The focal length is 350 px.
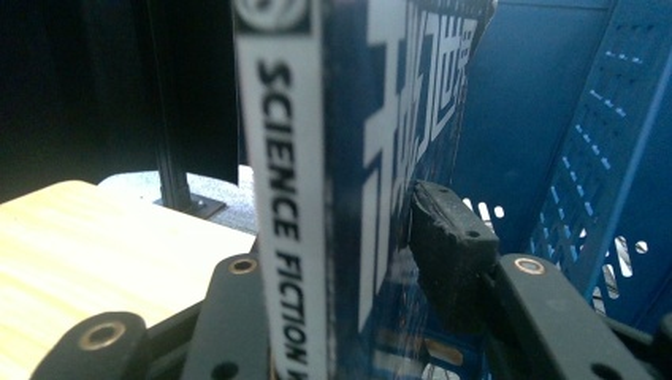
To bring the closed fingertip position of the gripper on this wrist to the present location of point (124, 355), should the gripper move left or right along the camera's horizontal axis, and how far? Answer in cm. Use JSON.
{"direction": "left", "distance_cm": 4.0}

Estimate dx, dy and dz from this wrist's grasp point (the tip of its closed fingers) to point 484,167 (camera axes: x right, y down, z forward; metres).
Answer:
(0.089, -0.021, 0.114)

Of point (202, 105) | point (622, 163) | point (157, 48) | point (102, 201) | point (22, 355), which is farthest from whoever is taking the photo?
point (202, 105)

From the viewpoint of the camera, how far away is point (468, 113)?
8.53 inches

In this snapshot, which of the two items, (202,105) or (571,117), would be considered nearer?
(571,117)

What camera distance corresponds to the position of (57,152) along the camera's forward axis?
1.176 metres

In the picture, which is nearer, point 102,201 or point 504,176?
point 504,176

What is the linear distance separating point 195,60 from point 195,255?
1.163 meters

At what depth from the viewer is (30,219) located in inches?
16.47

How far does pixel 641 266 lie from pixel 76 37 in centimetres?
153.5

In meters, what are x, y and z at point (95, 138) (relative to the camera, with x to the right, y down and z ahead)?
(-0.906, -0.193, 1.294)

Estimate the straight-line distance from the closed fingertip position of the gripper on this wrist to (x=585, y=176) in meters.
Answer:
0.106

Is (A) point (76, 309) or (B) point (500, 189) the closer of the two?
(B) point (500, 189)

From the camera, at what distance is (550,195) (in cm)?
19.5

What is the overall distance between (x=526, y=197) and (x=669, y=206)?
0.234 ft

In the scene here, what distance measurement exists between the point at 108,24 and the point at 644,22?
1503mm

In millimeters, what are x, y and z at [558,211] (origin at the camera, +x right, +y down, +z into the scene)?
(113, 11, 173)

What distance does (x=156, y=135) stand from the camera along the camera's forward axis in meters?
1.418

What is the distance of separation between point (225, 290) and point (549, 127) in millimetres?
208

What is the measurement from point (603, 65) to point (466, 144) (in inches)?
3.15

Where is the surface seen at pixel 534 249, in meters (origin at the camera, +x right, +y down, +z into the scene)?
(0.116, 0.035, 0.200)

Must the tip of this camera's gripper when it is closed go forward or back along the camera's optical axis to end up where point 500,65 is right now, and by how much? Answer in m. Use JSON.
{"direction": "forward", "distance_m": 0.087}

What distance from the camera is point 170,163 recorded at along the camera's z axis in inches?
57.27

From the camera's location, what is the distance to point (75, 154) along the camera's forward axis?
1238mm

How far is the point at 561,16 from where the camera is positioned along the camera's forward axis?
17.8 cm

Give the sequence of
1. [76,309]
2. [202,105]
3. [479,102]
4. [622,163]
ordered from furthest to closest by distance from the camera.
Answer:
1. [202,105]
2. [76,309]
3. [479,102]
4. [622,163]

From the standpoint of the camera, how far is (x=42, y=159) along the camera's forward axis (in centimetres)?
113.1
